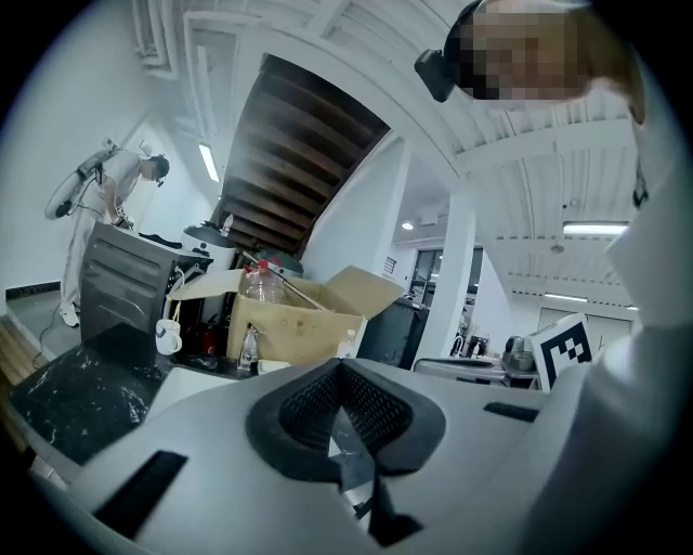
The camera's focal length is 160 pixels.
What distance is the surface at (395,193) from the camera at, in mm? Approximately 1148 millimetres.
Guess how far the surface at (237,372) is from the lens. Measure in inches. 17 inches.
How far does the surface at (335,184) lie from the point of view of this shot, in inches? 72 inches from the camera.
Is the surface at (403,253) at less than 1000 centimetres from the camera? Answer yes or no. yes
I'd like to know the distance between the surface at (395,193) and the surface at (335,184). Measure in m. Somewhere around 0.97 metres.
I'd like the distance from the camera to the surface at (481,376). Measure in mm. Depth: 115 millimetres.
